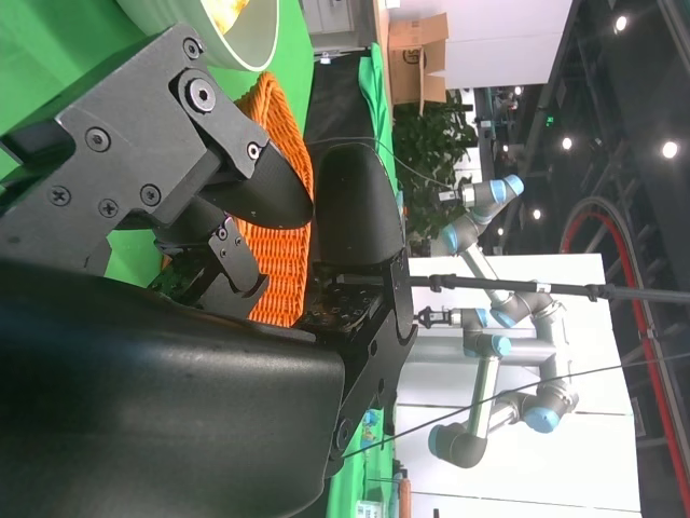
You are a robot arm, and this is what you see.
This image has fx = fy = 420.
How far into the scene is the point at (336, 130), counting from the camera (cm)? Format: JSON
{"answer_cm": 119}
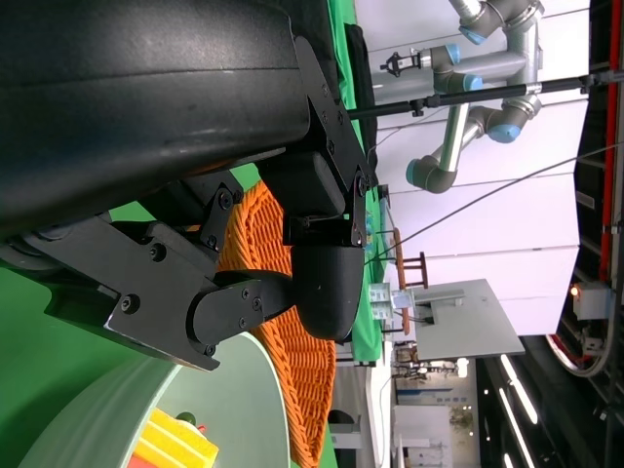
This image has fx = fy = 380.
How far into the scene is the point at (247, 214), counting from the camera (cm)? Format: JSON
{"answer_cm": 32}
